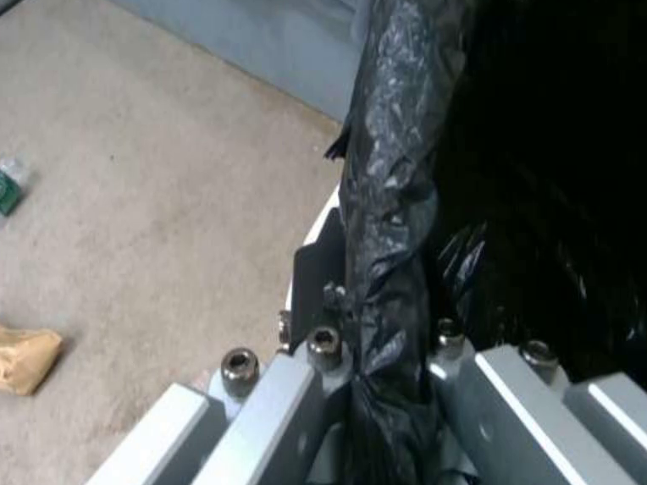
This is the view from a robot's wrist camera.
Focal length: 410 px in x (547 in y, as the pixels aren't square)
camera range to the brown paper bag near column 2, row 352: 55 cm
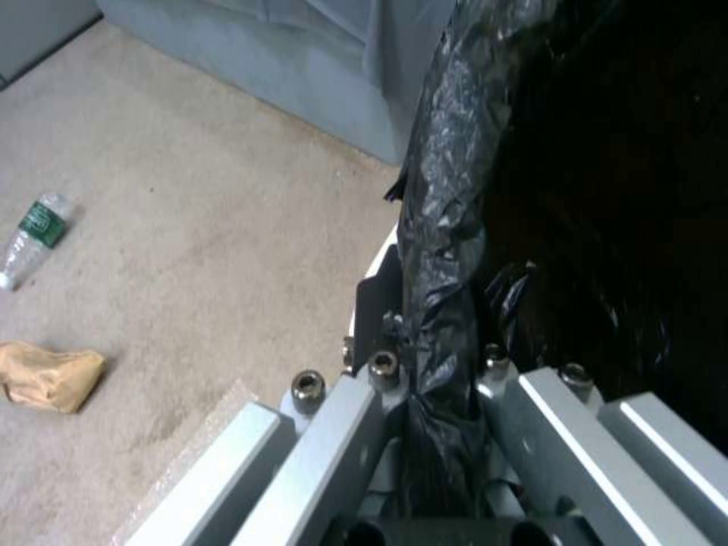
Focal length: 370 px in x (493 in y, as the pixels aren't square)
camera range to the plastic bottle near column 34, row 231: 74 cm
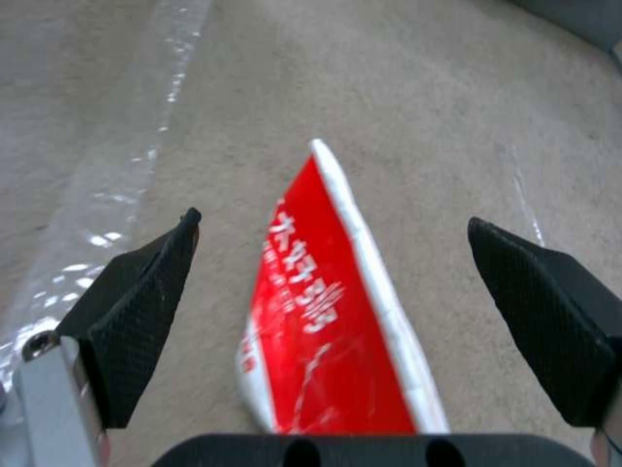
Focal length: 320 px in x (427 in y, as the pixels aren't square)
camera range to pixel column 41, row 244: 20 cm
